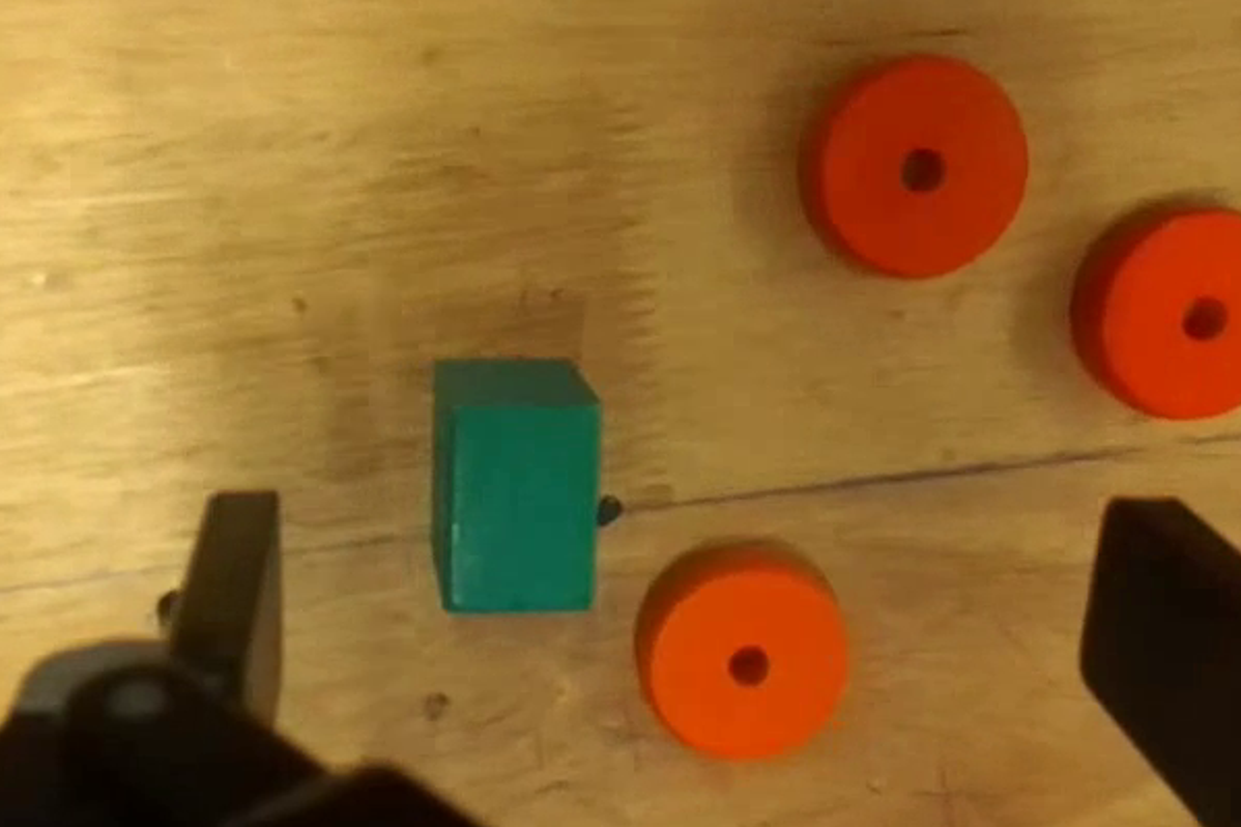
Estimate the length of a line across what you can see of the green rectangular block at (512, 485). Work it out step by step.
True span ≈ 2.5 cm
Edge pixels: (434, 485), (598, 487)
Apparent span = √((598 - 434)² + (487 - 485)²) = 164 px
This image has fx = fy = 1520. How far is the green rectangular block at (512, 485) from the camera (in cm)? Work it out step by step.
Depth = focal length · true span / apparent span = 1520 · 2.5 / 164 = 23.2 cm
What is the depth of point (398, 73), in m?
0.25
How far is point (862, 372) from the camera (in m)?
0.27
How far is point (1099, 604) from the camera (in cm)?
15.9
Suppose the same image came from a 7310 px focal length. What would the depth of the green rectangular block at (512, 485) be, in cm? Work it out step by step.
Depth = focal length · true span / apparent span = 7310 · 2.5 / 164 = 111.4 cm
